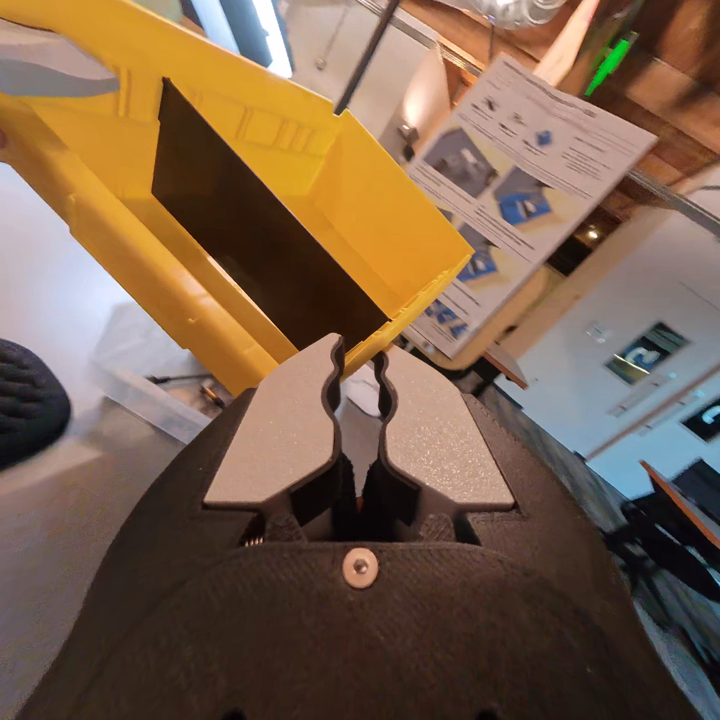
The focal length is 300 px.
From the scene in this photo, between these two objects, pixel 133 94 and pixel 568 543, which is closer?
pixel 568 543

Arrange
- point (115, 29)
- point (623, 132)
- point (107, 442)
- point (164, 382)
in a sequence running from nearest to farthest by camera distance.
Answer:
point (115, 29)
point (107, 442)
point (164, 382)
point (623, 132)

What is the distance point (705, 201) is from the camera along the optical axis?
338.0cm

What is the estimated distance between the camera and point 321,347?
0.384 feet

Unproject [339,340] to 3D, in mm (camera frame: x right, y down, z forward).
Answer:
(-8, -8, 123)

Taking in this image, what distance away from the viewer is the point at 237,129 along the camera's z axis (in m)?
0.235

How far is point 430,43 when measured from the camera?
3.817 m

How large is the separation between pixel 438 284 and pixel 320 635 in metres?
0.224

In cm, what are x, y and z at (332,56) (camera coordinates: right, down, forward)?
(-40.0, -434.2, 432.6)

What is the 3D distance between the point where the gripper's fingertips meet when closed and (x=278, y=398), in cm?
6.2

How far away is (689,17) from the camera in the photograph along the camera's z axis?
7.767 ft

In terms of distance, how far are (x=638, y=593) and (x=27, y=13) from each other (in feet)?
11.587

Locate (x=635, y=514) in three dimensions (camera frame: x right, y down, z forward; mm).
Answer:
(1940, 1087, 2128)

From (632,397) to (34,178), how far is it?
5.388 m

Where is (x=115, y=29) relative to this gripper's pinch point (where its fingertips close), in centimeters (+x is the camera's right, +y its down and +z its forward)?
(-12.0, -15.5, 0.5)

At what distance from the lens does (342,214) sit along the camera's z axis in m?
0.348

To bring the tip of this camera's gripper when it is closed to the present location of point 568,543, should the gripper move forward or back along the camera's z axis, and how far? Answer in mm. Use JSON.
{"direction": "back", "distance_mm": 87}

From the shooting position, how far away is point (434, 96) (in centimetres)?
473.3

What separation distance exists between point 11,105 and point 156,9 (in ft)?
12.471

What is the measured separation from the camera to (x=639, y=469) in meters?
4.083

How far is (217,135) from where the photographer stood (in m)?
0.168

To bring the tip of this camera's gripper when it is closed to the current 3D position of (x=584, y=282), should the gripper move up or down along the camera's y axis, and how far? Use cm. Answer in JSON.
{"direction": "up", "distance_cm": 109.2}

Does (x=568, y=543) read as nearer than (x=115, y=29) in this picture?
Yes

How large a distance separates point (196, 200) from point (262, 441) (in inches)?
7.14

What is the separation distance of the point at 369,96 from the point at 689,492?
5.538 meters

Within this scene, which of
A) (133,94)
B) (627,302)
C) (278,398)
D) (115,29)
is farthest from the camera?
(627,302)

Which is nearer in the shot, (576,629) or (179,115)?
(576,629)
